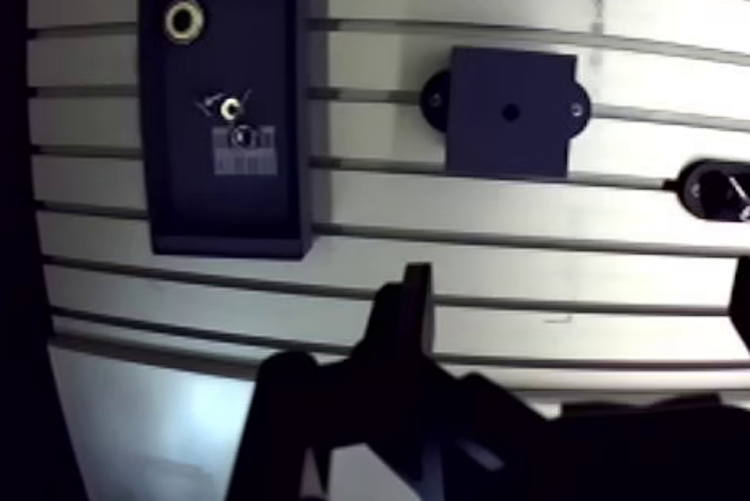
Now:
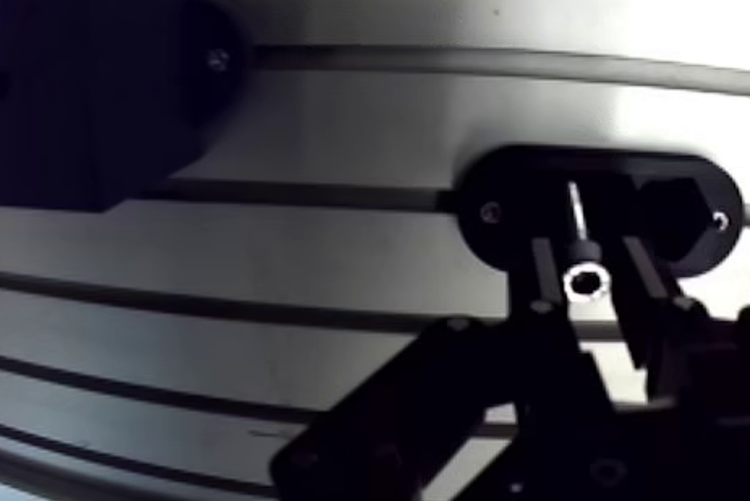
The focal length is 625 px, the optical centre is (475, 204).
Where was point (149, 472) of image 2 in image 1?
[457, 362]
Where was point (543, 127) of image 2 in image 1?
[717, 151]
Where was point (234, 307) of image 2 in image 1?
[550, 243]
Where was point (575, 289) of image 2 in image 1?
[746, 217]
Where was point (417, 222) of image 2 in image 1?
[657, 195]
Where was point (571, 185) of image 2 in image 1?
[731, 178]
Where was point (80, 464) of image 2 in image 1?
hidden
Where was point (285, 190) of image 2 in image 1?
[590, 178]
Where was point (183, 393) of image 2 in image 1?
[501, 301]
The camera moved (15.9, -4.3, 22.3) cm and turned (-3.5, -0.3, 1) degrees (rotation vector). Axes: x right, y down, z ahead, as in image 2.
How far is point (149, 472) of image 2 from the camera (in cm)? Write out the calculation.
Same point in image 1: (457, 362)
Lens distortion: too large to triangulate
Depth ≈ 26.8 cm
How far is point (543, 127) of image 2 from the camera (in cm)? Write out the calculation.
Same point in image 1: (717, 151)
Lens distortion: too large to triangulate
Depth ≈ 21.4 cm
